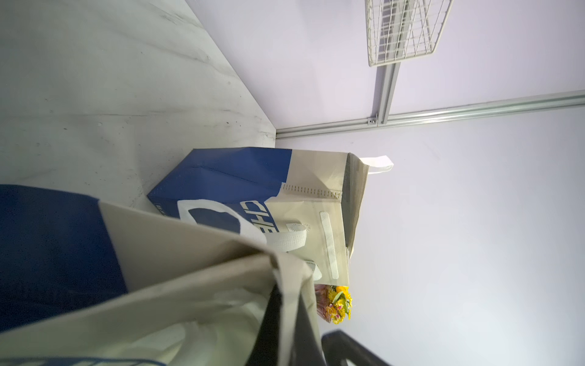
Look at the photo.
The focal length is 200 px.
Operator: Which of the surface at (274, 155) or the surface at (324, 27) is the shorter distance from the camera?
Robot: The surface at (274, 155).
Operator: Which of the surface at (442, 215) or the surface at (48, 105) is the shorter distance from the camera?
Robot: The surface at (48, 105).
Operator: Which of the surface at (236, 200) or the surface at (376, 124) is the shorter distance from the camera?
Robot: The surface at (236, 200).
